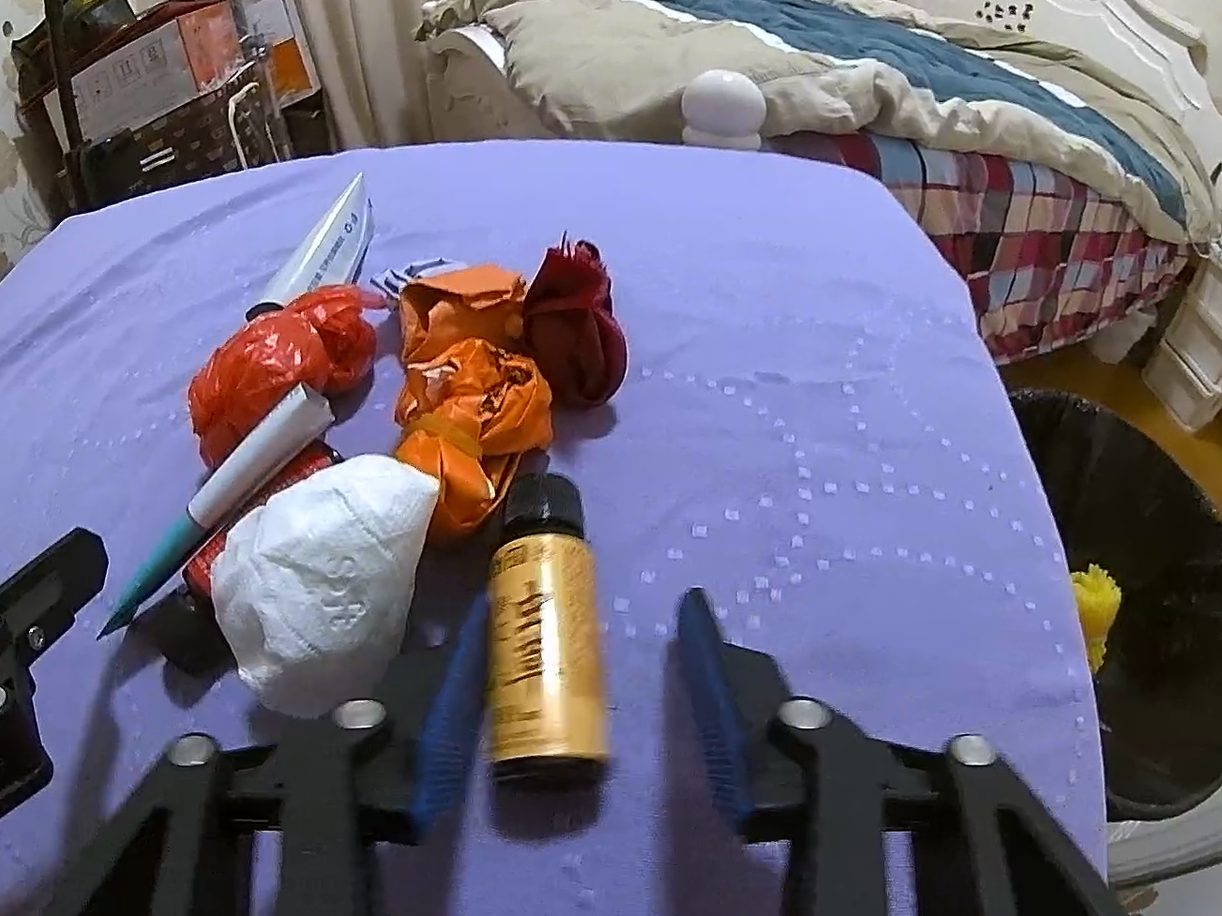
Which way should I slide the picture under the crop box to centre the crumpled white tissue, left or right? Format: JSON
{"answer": "right"}
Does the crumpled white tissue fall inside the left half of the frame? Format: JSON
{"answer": "yes"}
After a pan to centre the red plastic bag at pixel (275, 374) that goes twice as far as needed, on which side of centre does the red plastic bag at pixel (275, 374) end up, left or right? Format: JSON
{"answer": "right"}
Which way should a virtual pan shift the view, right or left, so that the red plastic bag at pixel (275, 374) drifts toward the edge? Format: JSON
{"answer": "right"}
